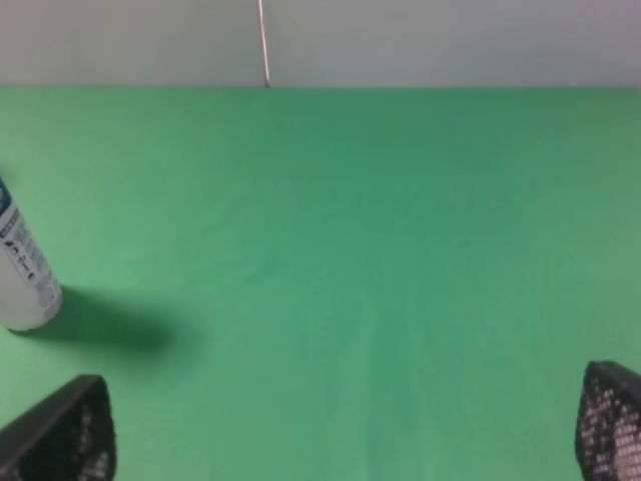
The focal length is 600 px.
Q: Taking depth into account, what's the distance between pixel (411, 189) and pixel (142, 188), in mm? Leave out the unit.
A: 248
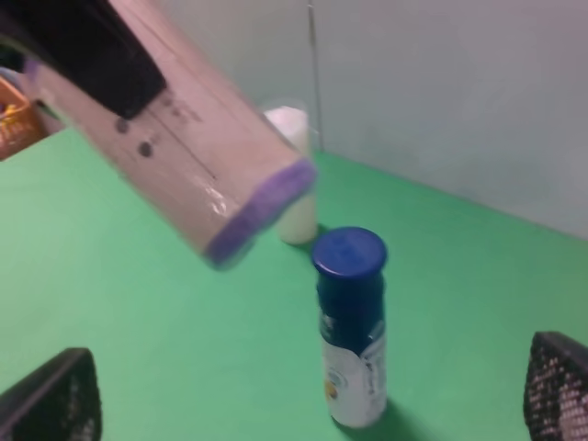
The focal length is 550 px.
Q: Taking depth into account, what's the distance between pixel (528, 238) and pixel (404, 77), in mm? Leave out the unit.
A: 225
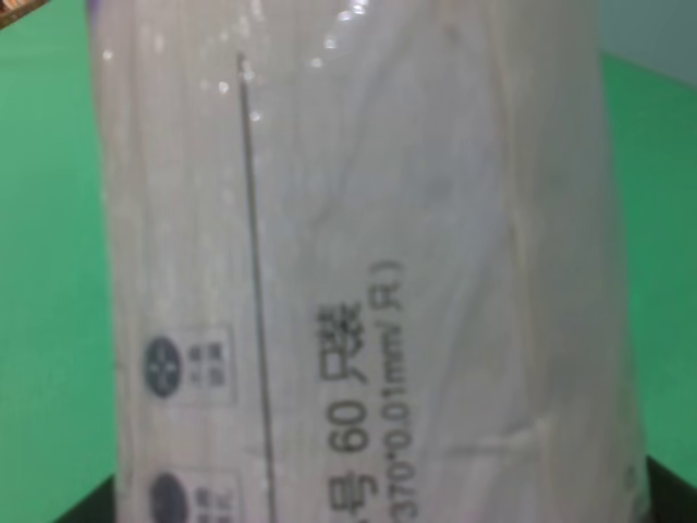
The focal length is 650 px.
Q: Taking depth into account, what's the distance between pixel (613, 59) and pixel (680, 25), in mm? Leave out the unit.
A: 63
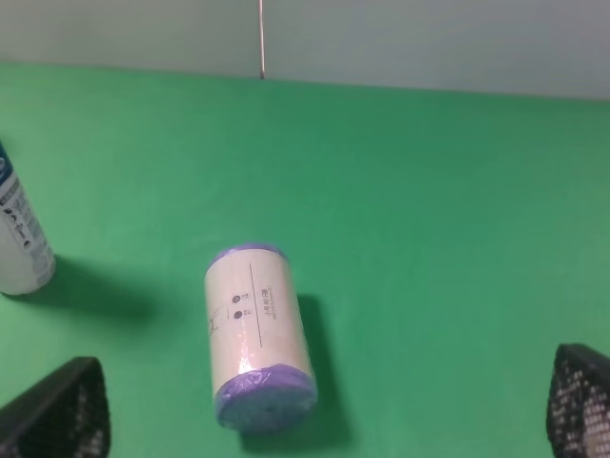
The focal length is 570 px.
Q: Taking depth into account, what's the distance between pixel (187, 259) and pixel (398, 93), in mm? Leave out the unit.
A: 344
